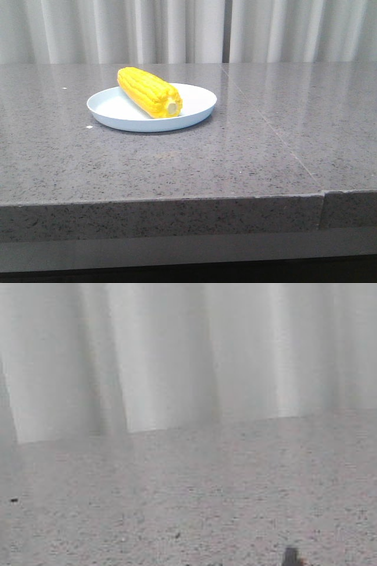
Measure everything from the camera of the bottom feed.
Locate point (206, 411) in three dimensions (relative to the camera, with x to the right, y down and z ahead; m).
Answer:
(0.021, -0.014, 0.778)

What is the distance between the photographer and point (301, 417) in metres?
0.746

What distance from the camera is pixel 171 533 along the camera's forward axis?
46.8cm

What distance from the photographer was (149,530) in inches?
18.84

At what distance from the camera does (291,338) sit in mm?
732

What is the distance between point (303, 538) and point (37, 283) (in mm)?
466

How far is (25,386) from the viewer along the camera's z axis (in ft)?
2.590

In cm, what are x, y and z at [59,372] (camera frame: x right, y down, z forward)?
(-14.1, -5.6, 78.8)

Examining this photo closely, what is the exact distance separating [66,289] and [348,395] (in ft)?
1.071

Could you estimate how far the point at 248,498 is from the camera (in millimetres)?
512

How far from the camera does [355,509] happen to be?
456mm

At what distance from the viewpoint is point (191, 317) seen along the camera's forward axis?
752 mm

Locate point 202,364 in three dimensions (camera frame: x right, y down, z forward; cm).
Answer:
(1.6, -6.6, 76.5)

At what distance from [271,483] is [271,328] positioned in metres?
0.254

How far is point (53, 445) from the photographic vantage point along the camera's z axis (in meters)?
0.788
